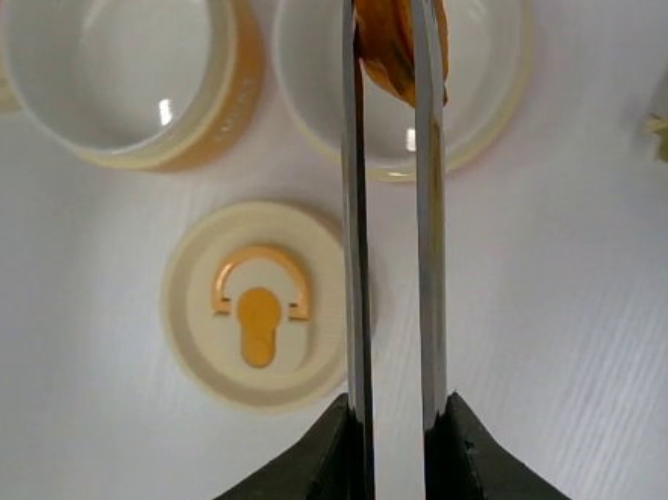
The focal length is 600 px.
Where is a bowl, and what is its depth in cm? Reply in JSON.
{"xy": [134, 56], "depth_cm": 32.6}
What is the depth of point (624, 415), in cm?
31.2
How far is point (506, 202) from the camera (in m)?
0.308
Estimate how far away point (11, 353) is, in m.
0.364
